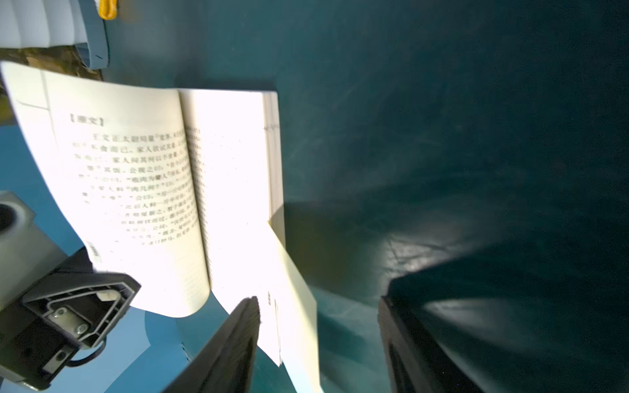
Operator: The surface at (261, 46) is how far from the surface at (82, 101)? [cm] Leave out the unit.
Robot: 9.6
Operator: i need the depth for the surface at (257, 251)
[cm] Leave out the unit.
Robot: 13.9
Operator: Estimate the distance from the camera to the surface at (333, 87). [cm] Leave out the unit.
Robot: 8.6
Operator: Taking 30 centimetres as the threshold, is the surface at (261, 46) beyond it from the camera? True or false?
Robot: False.
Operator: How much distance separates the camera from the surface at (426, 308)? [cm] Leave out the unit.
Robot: 8.7
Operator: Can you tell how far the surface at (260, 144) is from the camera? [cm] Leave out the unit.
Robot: 11.1
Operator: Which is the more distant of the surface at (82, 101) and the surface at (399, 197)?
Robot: surface at (82, 101)
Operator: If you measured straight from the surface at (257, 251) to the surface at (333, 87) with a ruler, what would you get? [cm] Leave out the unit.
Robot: 9.8
